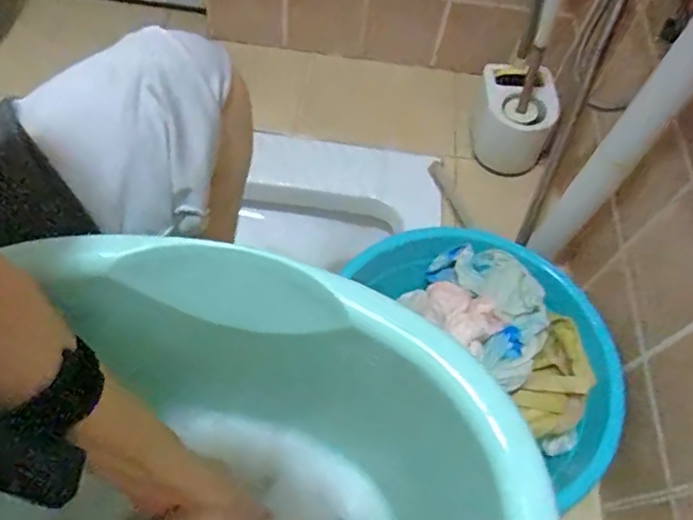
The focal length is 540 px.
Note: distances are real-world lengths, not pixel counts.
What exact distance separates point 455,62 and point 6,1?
0.959m

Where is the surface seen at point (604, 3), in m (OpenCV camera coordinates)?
(0.390, -0.388, 0.820)

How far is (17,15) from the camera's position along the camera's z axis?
3.849ft

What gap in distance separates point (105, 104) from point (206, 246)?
0.141m

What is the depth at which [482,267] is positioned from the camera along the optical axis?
743 mm

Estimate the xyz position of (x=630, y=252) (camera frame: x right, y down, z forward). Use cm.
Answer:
(37.1, -1.0, 70.8)

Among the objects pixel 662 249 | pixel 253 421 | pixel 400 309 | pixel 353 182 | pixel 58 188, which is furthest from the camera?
pixel 353 182

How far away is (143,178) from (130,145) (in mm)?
26

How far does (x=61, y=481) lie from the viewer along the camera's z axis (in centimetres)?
33.8

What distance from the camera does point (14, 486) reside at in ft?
1.055

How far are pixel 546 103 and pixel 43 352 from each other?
0.833 meters

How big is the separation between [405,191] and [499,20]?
0.331 meters

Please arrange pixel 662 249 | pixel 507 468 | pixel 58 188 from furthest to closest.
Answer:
pixel 662 249 > pixel 58 188 > pixel 507 468

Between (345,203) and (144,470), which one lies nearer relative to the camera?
(144,470)

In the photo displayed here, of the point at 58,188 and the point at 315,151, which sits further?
the point at 315,151

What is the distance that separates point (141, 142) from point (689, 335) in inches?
22.70

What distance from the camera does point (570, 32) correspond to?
3.092ft

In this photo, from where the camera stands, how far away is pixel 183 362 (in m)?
0.564

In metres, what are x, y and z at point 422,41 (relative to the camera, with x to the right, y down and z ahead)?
(0.143, -0.412, 1.023)

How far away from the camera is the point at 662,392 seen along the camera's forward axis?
2.004ft

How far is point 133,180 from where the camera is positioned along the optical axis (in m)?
0.428

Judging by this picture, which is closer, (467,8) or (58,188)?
(58,188)

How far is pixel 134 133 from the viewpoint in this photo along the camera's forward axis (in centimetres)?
42.1
